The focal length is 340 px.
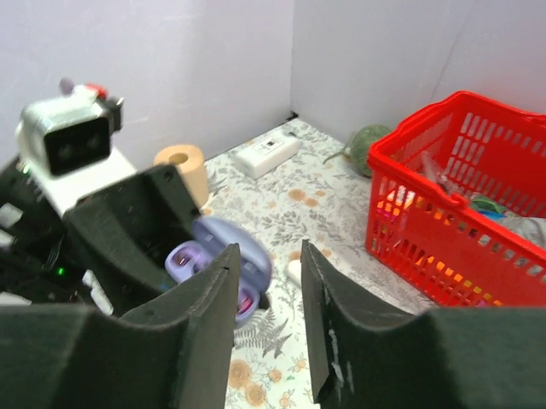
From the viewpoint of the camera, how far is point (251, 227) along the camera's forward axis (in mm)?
709

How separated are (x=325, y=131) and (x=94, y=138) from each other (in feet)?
2.716

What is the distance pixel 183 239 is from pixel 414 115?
0.493 metres

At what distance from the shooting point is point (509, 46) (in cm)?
57.2

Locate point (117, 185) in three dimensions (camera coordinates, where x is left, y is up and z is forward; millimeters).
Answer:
(103, 15, 221)

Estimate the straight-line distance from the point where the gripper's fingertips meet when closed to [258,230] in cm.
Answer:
55.6

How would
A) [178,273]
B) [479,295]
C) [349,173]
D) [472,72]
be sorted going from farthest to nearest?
[349,173] → [472,72] → [479,295] → [178,273]

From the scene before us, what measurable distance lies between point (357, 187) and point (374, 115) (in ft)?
0.632

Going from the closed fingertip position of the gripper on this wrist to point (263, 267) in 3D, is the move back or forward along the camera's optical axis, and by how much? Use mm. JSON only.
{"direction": "forward", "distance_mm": 38}

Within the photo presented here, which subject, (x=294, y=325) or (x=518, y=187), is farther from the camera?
(x=518, y=187)

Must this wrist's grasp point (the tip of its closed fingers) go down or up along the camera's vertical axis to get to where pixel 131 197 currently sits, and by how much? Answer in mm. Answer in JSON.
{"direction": "up", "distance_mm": 27}

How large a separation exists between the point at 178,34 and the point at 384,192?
52.5 centimetres

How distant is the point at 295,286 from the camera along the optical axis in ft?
2.002

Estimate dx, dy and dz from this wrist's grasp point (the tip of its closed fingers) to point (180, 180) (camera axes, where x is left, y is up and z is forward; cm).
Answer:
(6.5, 3.9, 8.9)

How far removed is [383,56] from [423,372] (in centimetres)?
82.8

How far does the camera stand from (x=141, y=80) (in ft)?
2.263

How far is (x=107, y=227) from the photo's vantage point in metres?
0.199

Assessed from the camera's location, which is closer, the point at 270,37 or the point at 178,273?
the point at 178,273

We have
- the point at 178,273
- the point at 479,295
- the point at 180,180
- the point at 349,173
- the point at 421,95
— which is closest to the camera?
the point at 178,273

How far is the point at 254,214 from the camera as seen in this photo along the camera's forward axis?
2.414 ft

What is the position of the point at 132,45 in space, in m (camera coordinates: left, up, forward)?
(0.272, 0.315, 0.641)

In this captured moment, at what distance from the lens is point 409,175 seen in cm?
46.0

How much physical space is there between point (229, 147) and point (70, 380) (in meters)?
0.963

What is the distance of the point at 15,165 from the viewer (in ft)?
0.792

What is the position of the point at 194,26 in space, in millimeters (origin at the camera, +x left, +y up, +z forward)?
(166, 384, 703)

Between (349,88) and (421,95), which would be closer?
(421,95)

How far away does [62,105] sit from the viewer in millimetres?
192
